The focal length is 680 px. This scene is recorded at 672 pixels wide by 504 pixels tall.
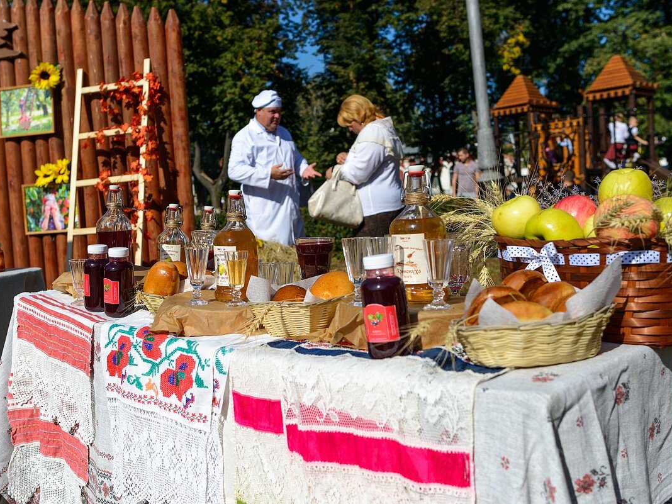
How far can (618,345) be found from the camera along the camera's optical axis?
1448 mm

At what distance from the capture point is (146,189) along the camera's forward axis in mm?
5183

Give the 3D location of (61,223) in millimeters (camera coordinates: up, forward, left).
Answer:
(236, 5528, 2240)

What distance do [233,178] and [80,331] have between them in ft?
7.62

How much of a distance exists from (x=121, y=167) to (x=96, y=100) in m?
0.53

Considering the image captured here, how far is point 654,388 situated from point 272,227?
10.7 feet

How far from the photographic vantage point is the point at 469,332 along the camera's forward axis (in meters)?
1.27

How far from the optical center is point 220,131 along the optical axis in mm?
18193

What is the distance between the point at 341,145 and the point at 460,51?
376 cm

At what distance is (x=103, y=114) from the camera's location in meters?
5.21

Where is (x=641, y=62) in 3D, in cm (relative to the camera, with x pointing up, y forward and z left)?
(458, 1650, -738)

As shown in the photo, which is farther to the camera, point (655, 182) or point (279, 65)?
point (279, 65)

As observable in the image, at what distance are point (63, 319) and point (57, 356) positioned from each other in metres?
0.13

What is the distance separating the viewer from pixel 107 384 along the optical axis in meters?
1.96

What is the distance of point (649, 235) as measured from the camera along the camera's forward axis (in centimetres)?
140

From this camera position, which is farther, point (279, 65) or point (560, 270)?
point (279, 65)

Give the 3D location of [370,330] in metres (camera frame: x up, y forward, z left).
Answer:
(-0.16, 1.40, -0.07)

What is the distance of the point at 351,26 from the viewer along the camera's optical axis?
54.7 feet

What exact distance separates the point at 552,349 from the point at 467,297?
9.2 inches

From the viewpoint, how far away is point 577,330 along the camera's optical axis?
4.13ft

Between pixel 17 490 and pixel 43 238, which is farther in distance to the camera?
pixel 43 238

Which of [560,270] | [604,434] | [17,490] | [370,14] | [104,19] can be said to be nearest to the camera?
[604,434]

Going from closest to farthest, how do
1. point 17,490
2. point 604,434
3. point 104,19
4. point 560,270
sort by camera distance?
point 604,434, point 560,270, point 17,490, point 104,19
